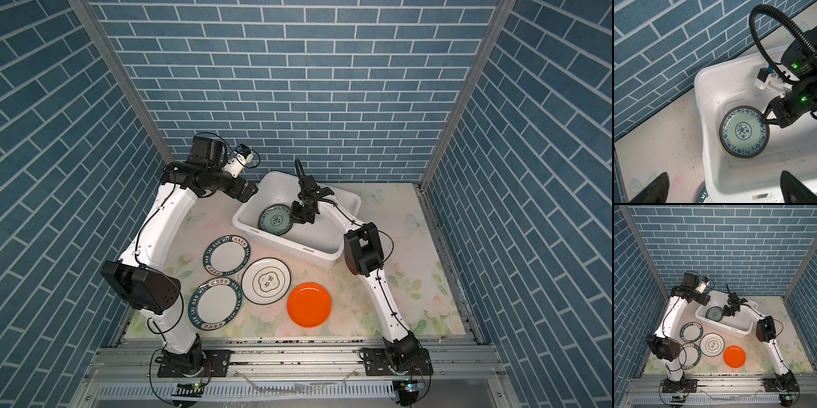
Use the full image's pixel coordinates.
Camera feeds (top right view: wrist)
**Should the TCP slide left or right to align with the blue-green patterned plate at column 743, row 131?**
Right.

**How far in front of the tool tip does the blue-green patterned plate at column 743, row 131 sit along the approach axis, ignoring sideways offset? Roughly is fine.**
10 in.

